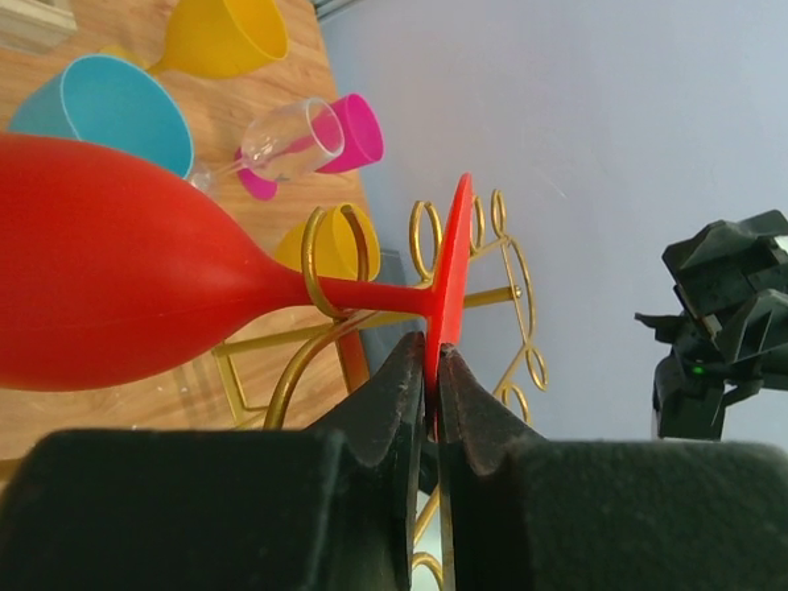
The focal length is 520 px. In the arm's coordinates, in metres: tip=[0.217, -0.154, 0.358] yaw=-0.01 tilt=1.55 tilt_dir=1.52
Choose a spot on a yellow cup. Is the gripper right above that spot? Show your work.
Yellow cup: at (227, 31)
Spot straight below the gripper: left of the image
Gap right in the image ≈ -0.010 m (measured in the arm's xy plane; from this camera angle, the point appears right of the landing spot)
Gap up in the image ≈ 0.342 m
Image right, in the arm's axes = (cos(yaw), sin(yaw)) = (cos(-0.01), sin(-0.01)) = (1.000, -0.010)
Image up, in the arm's axes = (-sin(yaw), cos(yaw)) = (0.010, 1.000)
Move = gap right · image right + gap up · image up = -0.010 · (1.000, -0.010) + 0.342 · (0.010, 1.000) = (-0.007, 0.342) m
New position = tip + move = (0.217, -0.154) + (-0.007, 0.342) = (0.210, 0.188) m
Distance to move = √((-0.007)² + 0.342²) = 0.342 m
Lined up (within 0.02 m)? 0.342 ≥ 0.02, so no
